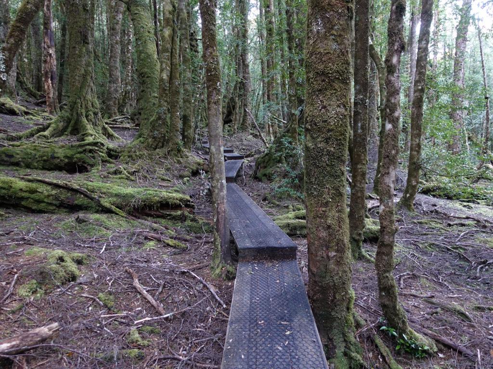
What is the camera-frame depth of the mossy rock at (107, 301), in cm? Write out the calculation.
Edges: (98, 299), (114, 299)
Real size across the line of sight ≈ 18.3 cm
Size in pixels = 114 − 98 = 16 px
Focal length ≈ 290 px
Depth = focal length × real size / size in pixels = 290 × 18.3 / 16 = 331.7 cm
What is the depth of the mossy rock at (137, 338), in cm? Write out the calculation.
Edges: (130, 329), (147, 346)
Real size across the line of sight ≈ 22.6 cm
Size in pixels = √((147 − 130)² + (346 − 329)²) = 24 px
Depth = focal length × real size / size in pixels = 290 × 22.6 / 24 = 273.1 cm
